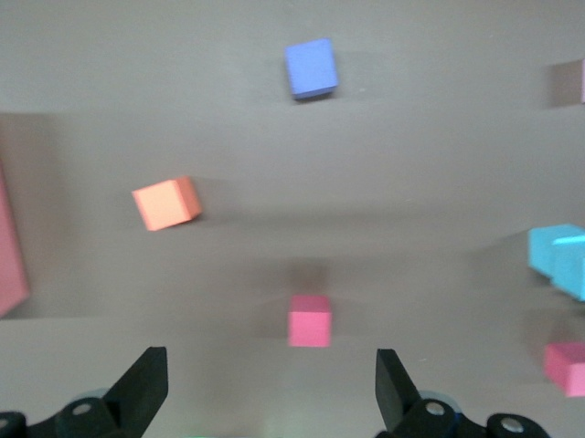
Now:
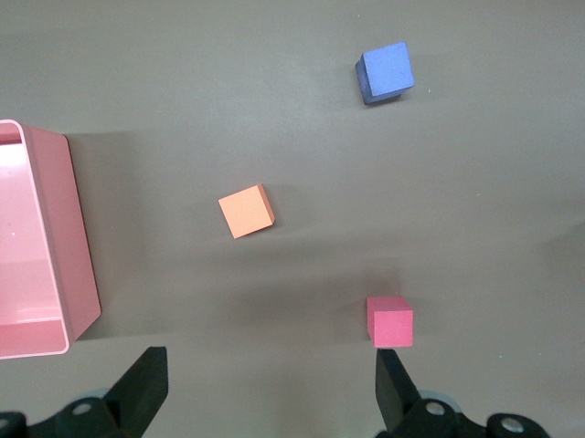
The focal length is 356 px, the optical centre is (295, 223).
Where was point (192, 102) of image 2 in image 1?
[116, 87]
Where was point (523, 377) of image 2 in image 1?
[442, 380]
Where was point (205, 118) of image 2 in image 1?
[129, 104]
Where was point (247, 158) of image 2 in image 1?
[172, 148]
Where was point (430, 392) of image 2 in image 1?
[350, 390]
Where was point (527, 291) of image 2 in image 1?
[452, 299]
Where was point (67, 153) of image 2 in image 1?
out of view
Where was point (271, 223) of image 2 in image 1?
[190, 217]
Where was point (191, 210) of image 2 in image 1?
[116, 198]
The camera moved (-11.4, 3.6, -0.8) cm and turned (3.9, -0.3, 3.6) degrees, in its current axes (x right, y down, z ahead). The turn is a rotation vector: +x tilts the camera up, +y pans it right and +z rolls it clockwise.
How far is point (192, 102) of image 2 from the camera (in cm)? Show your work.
In image 1: (116, 87)
Lens distortion: small
Corrected for the turn = (116, 87) rotated by (-3.9, 0.3, -3.6) degrees = (115, 125)
Shift in x = 115 − 192 = -77 px
Pixels from centre = 115 − 295 = -180 px
Depth = (focal length × move right − pixels from centre × move ahead) ÷ shift = (356 × (-11.4) − (-180) × (-0.8)) ÷ (-77) = (-4058.4 − 144) ÷ (-77) = -4202.4 ÷ (-77) = 54.6 cm
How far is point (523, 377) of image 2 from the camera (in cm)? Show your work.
In image 1: (442, 380)
Lens distortion: small
Corrected for the turn = (442, 380) rotated by (-3.9, 0.3, -3.6) degrees = (460, 400)
Shift in x = 460 − 523 = -63 px
Pixels from centre = 460 − 295 = 165 px
Depth = (focal length × move right − pixels from centre × move ahead) ÷ shift = (356 × (-11.4) − 165 × (-0.8)) ÷ (-63) = (-4058.4 − (-132)) ÷ (-63) = -3926.4 ÷ (-63) = 62.3 cm
